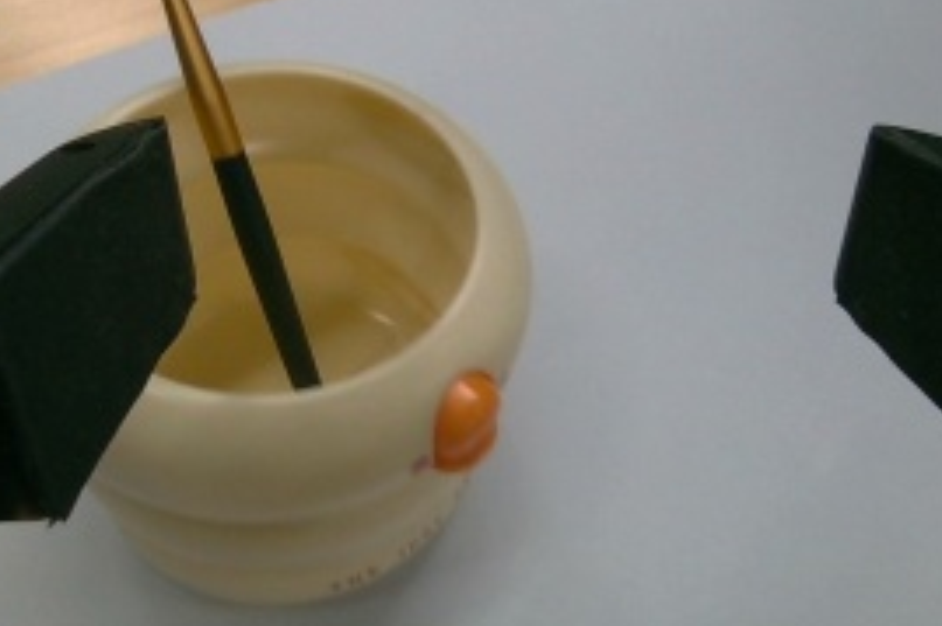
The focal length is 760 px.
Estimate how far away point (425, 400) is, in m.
0.128
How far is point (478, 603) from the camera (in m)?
0.198
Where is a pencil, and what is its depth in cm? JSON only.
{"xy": [208, 92], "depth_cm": 15.4}
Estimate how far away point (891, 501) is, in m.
0.232
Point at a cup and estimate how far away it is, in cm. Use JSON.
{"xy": [274, 487], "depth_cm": 12.4}
